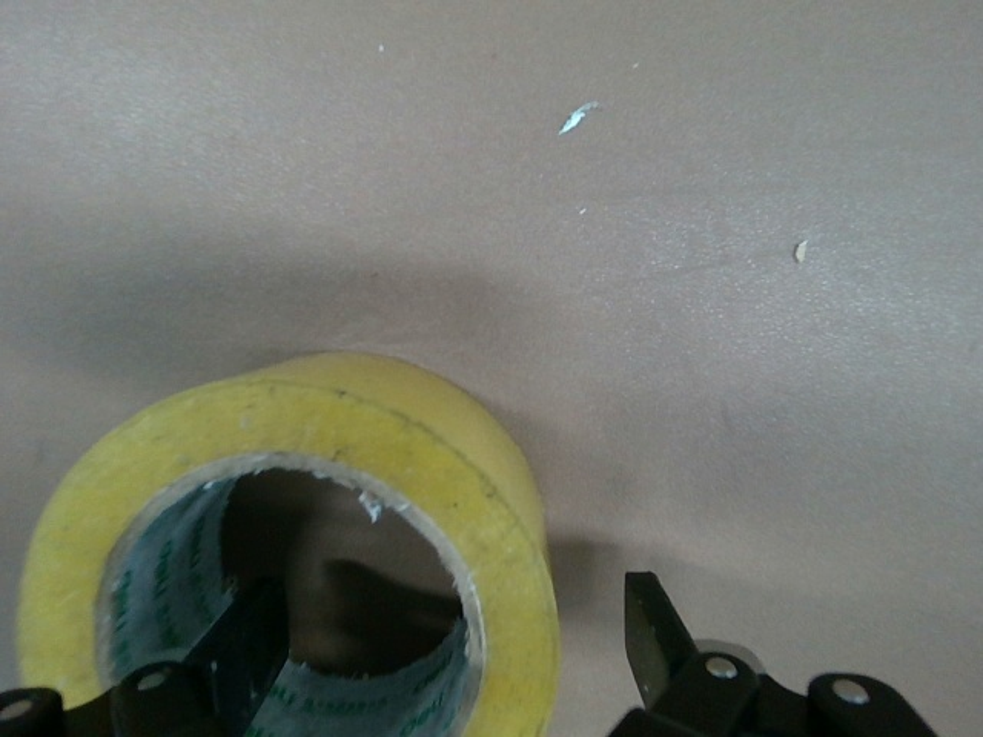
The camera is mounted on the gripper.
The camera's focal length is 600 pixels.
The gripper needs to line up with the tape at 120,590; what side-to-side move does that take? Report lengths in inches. left: 2.6
